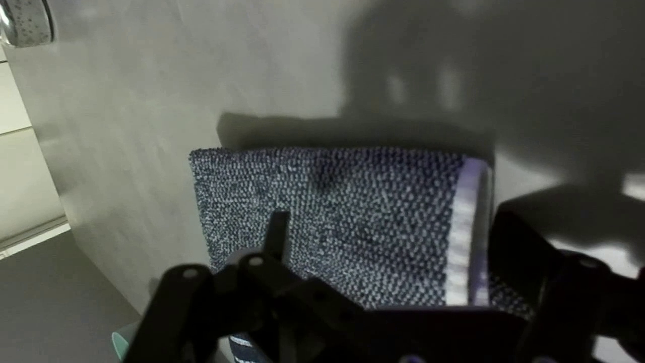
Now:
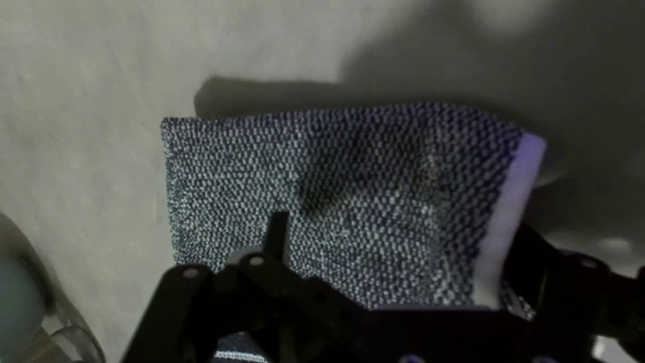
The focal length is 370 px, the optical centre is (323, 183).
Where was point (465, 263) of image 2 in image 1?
moved
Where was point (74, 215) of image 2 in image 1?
hidden
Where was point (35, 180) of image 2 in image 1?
[185, 247]
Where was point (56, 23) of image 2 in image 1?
[186, 90]
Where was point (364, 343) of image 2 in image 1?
on the gripper
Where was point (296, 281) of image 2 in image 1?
on the gripper
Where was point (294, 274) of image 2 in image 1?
on the gripper
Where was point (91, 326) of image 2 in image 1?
out of view
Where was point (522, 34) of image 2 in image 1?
out of view
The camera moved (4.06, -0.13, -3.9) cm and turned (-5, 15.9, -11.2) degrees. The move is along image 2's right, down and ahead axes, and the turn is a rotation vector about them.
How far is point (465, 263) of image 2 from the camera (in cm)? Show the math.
Same point in image 1: it moved, so can't triangulate
Depth ≈ 14.1 cm
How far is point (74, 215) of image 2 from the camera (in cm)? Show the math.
Same point in image 1: hidden, so can't triangulate
Depth ≈ 38.0 cm
